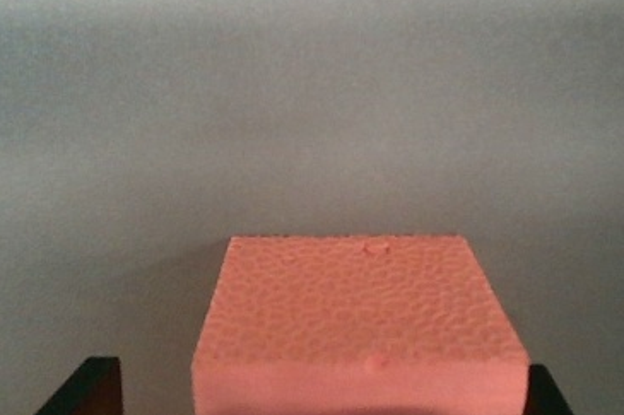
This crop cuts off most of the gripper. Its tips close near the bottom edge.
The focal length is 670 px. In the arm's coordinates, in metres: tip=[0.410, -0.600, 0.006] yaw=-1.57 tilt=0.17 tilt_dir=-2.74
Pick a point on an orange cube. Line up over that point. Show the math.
Orange cube: pixel (358, 395)
Where the gripper would land: (317, 397)
Offset right in the image ≈ 0.008 m
Offset up in the image ≈ 0.031 m
Image right, in the arm's axes = (cos(yaw), sin(yaw)) = (cos(-1.57), sin(-1.57)) = (0.001, -1.000)
Image up, in the arm's axes = (-sin(yaw), cos(yaw)) = (1.000, 0.001)
Move = offset right × image right + offset up × image up = 0.008 × (0.001, -1.000) + 0.031 × (1.000, 0.001) = (0.031, -0.008) m
Target = tip + move = (0.410, -0.600) + (0.031, -0.008) = (0.441, -0.608) m
Length of the move = √(0.031² + (-0.008)²) = 0.032 m
Lined up before the move (within 0.02 m)? 0.032 ≥ 0.02, so no
